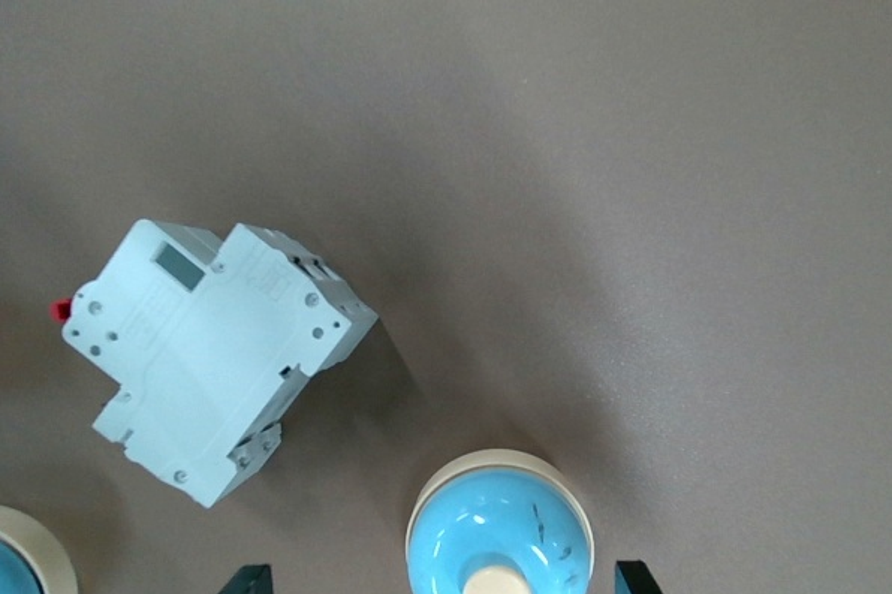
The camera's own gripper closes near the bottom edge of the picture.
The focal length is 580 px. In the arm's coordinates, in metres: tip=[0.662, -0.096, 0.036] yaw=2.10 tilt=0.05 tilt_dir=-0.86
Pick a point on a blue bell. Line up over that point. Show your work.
Blue bell: at (499, 569)
Where the gripper would land: (446, 562)
Offset right in the picture ~ 0.015 m
Offset up in the picture ~ 0.000 m
Picture right, in the arm's axes = (cos(yaw), sin(yaw)) = (cos(2.10), sin(2.10)) = (-0.505, 0.863)
Picture up, in the arm's axes = (-sin(yaw), cos(yaw)) = (-0.863, -0.505)
Move = offset right * picture right + offset up * picture up = 0.015 * (-0.505, 0.863) + 0.000 * (-0.863, -0.505) = (-0.008, 0.013) m
Target = tip + move = (0.662, -0.096) + (-0.008, 0.013) = (0.654, -0.083) m
Length of the move = sqrt((-0.008)**2 + 0.013**2) = 0.015 m
Lined up before the move (within 0.02 m)? 0.015 < 0.02, so yes
